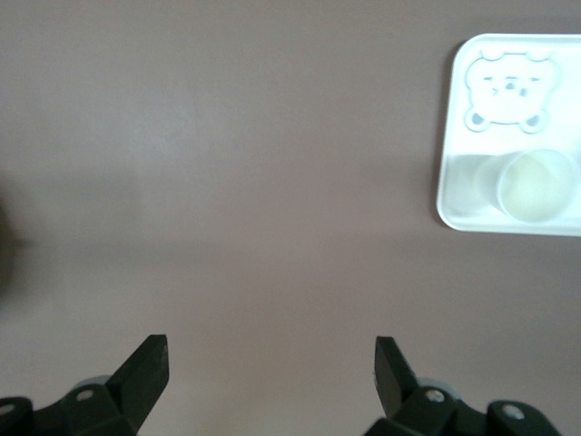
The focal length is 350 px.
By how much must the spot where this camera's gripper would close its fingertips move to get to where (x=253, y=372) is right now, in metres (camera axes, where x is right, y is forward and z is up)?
(-0.047, 0.339, -0.154)

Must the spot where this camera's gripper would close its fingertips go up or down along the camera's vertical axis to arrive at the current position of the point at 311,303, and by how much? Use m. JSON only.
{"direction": "down", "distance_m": 0.048}

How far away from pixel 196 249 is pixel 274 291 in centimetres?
11.9

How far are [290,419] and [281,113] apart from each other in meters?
0.43

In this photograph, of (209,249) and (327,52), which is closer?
(327,52)

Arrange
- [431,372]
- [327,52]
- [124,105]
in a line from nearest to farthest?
[327,52]
[124,105]
[431,372]

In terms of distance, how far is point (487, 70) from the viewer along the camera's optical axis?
397 millimetres

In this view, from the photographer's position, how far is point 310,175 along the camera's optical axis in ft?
1.44

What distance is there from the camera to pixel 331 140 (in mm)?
429

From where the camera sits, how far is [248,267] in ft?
1.55

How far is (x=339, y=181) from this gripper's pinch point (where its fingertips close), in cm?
30.4

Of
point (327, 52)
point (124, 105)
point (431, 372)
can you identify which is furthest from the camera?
point (431, 372)

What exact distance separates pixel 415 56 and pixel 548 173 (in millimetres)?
193

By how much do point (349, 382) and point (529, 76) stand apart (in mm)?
445

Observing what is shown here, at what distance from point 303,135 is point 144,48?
0.22m

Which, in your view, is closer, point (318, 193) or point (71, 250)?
point (318, 193)

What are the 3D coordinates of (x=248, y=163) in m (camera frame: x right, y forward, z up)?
(-0.057, 0.443, 0.073)

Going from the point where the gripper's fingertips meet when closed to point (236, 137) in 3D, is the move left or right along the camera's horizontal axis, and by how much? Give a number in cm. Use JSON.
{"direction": "left", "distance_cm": 6.0}

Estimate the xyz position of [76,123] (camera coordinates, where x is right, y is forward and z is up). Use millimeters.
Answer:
(-279, 450, 127)

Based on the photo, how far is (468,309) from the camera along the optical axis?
458mm

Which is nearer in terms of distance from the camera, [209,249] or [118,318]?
[209,249]

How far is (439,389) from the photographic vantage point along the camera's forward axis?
0.11 m

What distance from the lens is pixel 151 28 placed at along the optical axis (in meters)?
0.42

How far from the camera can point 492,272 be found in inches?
17.55

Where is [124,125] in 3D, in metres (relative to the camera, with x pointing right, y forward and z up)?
(-0.215, 0.445, 0.122)

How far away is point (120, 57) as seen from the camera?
428 mm

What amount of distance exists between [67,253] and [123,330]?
134 mm
